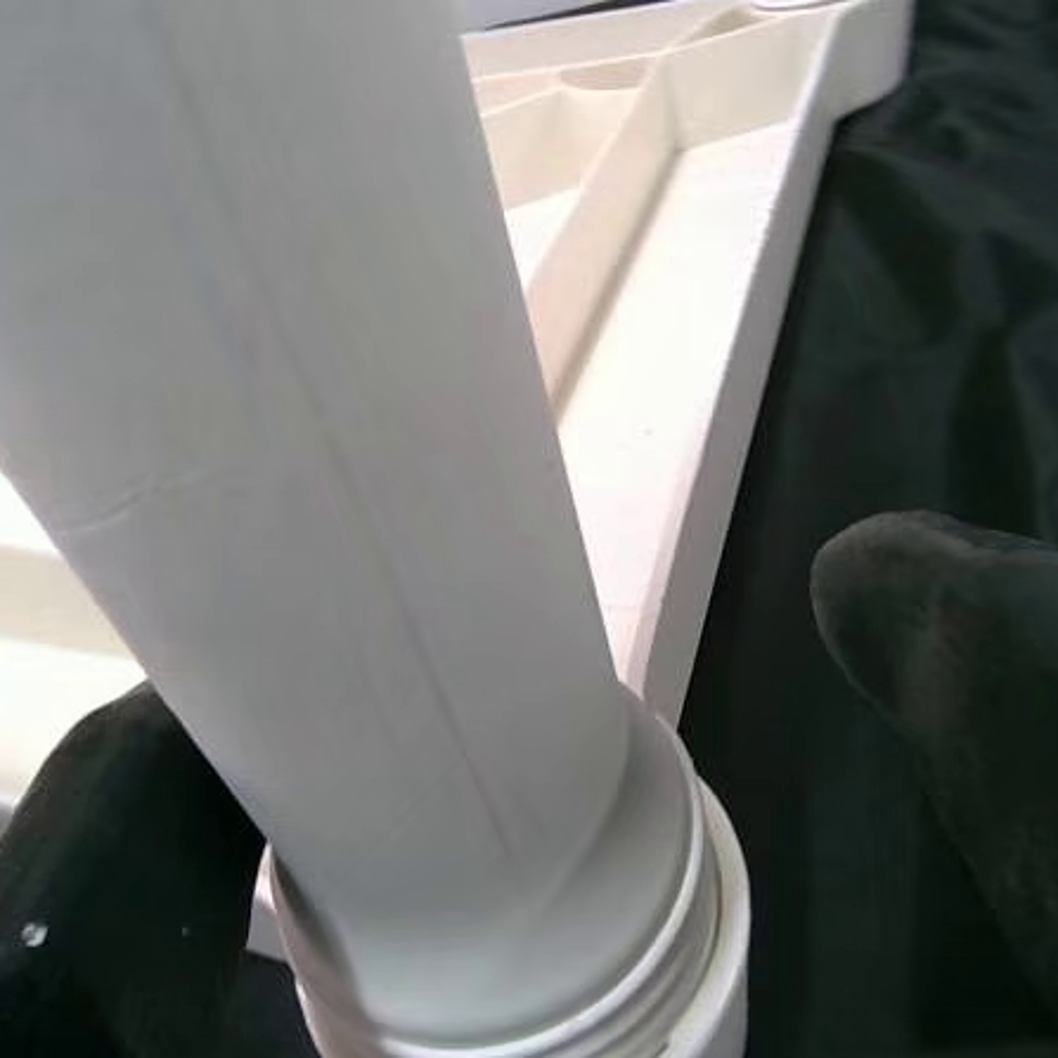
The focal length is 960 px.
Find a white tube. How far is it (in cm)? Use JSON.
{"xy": [185, 237], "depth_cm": 5.2}
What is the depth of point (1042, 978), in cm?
7.0
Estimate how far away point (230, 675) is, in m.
0.062
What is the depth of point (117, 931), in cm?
6.3
